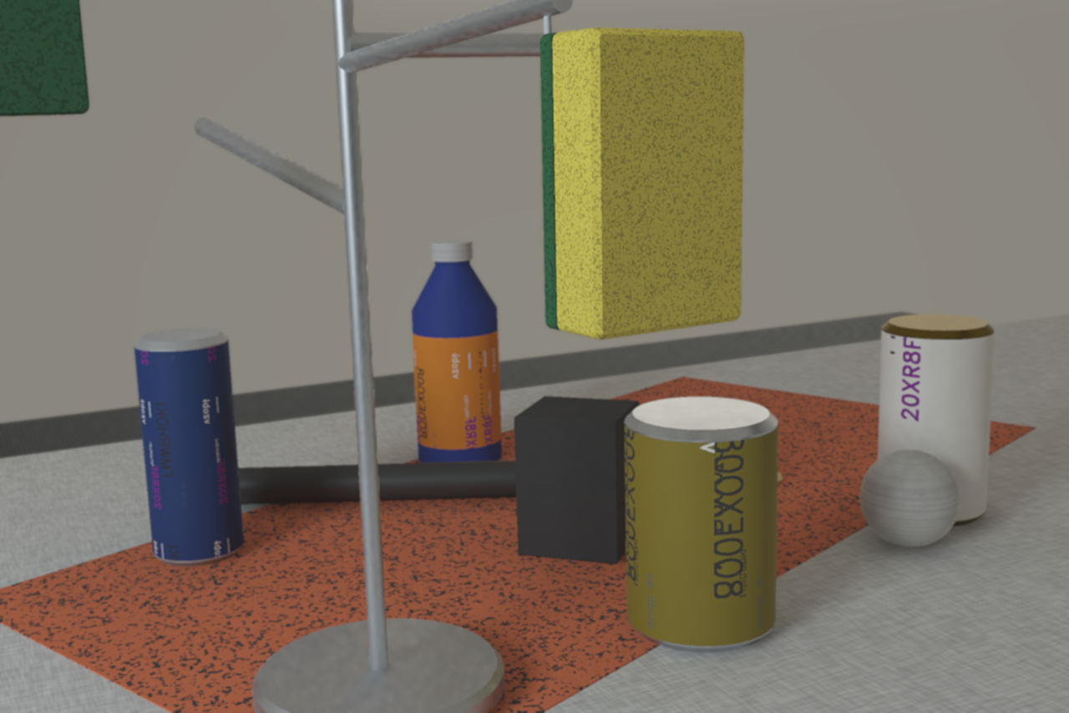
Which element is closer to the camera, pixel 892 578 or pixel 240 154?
pixel 240 154

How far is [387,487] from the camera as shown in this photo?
2.699 feet

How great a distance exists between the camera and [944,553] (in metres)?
0.715

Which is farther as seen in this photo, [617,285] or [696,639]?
[696,639]

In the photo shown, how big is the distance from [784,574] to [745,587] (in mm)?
112

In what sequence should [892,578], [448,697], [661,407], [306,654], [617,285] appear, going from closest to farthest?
1. [617,285]
2. [448,697]
3. [306,654]
4. [661,407]
5. [892,578]

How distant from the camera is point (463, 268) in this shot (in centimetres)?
89.9

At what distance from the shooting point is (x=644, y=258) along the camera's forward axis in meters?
0.386

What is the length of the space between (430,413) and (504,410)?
0.186 meters

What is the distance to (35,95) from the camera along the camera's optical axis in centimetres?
41.6

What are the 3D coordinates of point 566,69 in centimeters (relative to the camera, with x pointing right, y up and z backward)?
(1.0, 8.7, -37.7)

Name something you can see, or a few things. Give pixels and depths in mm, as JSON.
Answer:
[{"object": "box", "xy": [571, 478], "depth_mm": 708}]

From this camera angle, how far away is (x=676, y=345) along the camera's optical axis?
606.8cm

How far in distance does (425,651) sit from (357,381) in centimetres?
13.4

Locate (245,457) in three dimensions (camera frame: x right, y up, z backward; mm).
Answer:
(-223, -78, -956)

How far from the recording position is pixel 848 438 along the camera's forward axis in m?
0.961

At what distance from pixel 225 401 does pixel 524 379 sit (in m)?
4.677

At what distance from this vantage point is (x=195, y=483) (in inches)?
28.04
